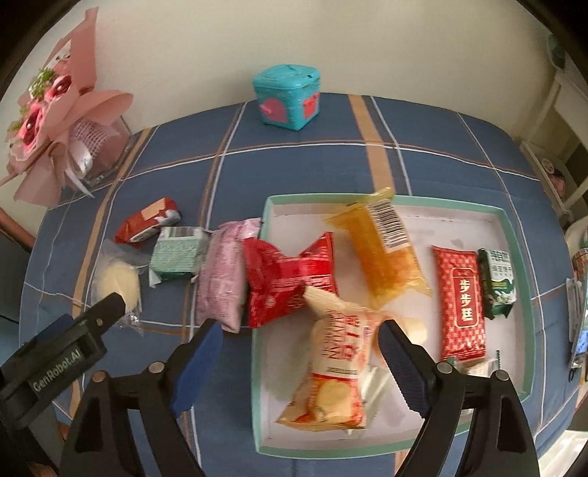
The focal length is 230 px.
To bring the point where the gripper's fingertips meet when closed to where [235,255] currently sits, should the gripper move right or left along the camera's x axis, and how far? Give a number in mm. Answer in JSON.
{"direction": "left", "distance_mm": 52}

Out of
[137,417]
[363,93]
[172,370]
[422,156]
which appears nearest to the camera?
[172,370]

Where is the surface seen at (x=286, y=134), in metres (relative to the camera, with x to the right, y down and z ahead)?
(-0.015, -0.175, 0.286)

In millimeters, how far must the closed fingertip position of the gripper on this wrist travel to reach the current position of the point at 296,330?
61

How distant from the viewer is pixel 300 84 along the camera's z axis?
0.221 meters

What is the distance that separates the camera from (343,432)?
0.488ft

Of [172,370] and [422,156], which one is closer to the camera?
[172,370]

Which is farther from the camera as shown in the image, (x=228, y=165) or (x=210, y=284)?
(x=228, y=165)

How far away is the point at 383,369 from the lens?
158 mm

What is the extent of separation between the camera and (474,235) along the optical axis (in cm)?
20.7

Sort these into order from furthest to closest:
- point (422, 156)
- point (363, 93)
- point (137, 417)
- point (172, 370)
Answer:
point (363, 93) > point (422, 156) > point (137, 417) > point (172, 370)

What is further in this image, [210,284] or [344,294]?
[344,294]

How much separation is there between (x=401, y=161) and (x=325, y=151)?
0.328 ft

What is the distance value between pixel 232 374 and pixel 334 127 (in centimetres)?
33.0

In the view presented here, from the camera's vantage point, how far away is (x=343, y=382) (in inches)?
4.68

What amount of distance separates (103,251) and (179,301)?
118 millimetres

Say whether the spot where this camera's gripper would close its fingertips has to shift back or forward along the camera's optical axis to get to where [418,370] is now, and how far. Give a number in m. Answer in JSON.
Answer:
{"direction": "back", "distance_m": 0.064}

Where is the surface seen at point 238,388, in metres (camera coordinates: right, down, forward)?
(-0.052, 0.115, 0.171)

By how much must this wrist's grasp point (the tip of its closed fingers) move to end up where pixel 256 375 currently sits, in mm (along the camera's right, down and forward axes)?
(-33, 53, 24)

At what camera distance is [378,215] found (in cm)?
17.0

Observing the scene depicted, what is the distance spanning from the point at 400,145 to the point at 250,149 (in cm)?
20.6

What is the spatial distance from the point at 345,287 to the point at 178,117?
1.471 ft

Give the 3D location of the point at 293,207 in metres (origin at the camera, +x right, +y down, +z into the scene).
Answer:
(-0.004, -0.050, 0.218)

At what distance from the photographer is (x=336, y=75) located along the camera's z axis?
29.6cm

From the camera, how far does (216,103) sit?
335 mm

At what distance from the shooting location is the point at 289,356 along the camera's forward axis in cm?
17.6

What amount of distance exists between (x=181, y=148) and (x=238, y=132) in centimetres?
9.7
